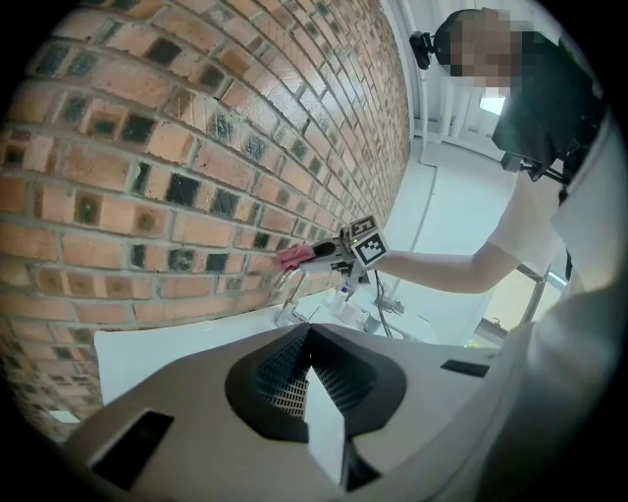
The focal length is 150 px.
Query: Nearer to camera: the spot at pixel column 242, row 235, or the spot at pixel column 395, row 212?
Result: The spot at pixel column 242, row 235.
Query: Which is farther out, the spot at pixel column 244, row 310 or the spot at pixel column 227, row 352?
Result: I'd go with the spot at pixel column 244, row 310.
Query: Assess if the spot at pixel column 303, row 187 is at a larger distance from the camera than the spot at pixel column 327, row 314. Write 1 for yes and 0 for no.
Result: 0
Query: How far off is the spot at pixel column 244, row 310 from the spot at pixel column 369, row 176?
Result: About 81.7 centimetres, straight-line.
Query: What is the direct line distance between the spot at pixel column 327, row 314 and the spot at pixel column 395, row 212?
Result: I get 140.4 centimetres.
